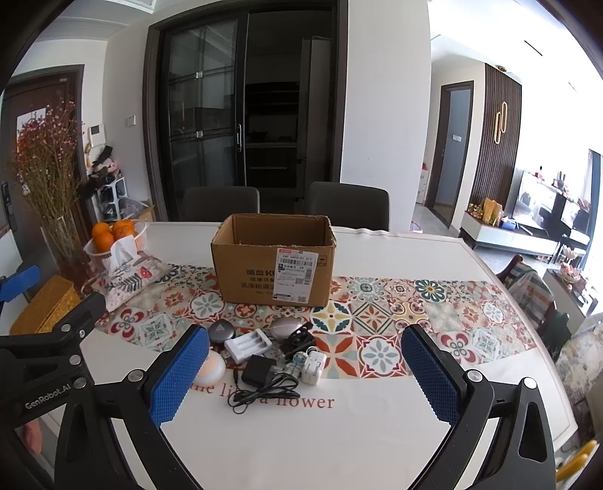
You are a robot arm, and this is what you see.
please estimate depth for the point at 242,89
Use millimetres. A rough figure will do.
1304

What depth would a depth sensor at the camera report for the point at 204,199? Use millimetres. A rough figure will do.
905

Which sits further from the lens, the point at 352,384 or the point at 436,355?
point at 352,384

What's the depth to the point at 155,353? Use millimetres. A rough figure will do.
363

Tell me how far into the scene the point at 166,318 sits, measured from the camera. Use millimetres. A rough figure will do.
443

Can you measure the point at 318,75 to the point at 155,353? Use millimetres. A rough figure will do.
1873

